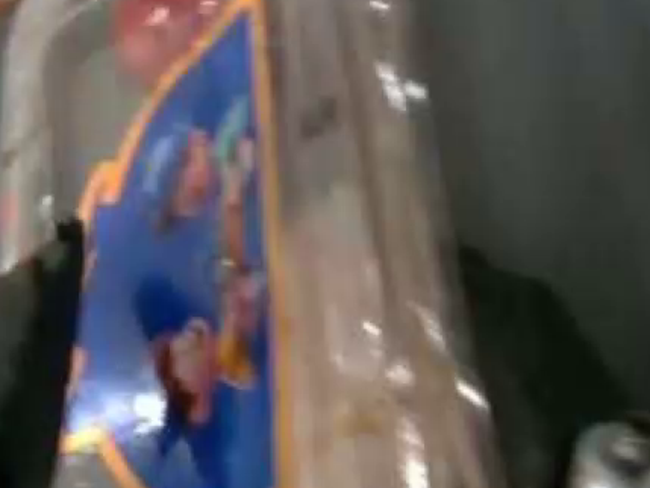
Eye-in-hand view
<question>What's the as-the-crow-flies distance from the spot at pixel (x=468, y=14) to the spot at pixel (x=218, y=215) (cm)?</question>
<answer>approx. 5.3 centimetres</answer>
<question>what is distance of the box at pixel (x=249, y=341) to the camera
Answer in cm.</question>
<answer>approx. 13.3 centimetres</answer>
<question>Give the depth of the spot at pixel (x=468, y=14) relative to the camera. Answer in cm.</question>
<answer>approx. 14.2 centimetres</answer>
